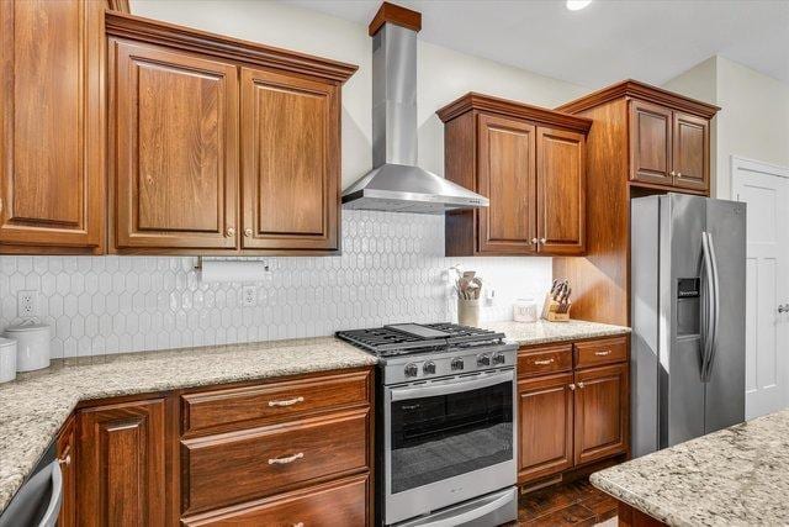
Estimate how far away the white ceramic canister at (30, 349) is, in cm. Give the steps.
Opposite edges: (27, 320), (27, 372)
Physical span ≈ 21.6 cm
Span in the image = 372 - 320 = 52 px
Focal length ≈ 440 px
Depth = focal length × physical span / span in the image = 440 × 21.6 / 52 = 182.8 cm
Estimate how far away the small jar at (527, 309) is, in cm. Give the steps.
Opposite edges: (512, 310), (538, 310)
Physical span ≈ 19.3 cm
Span in the image = 538 - 512 = 26 px
Depth = focal length × physical span / span in the image = 440 × 19.3 / 26 = 326.6 cm
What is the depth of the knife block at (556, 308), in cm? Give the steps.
Opposite edges: (543, 308), (570, 308)
Physical span ≈ 20.5 cm
Span in the image = 570 - 543 = 27 px
Depth = focal length × physical span / span in the image = 440 × 20.5 / 27 = 334.1 cm
